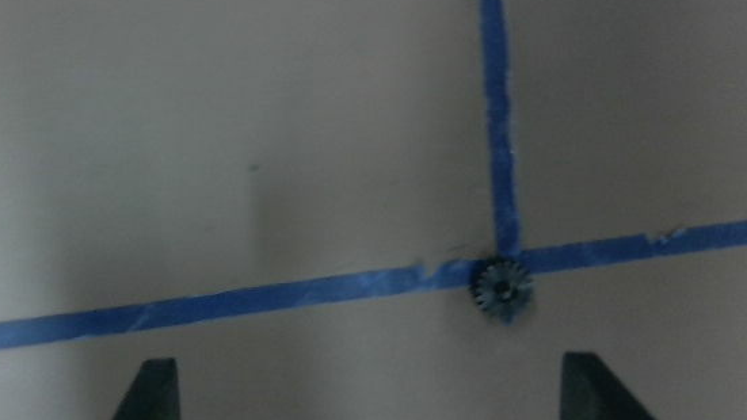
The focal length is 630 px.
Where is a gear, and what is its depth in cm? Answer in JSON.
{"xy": [500, 285], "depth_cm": 24.2}
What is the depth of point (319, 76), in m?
0.231
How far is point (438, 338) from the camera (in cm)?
24.5
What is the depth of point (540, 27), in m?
0.234
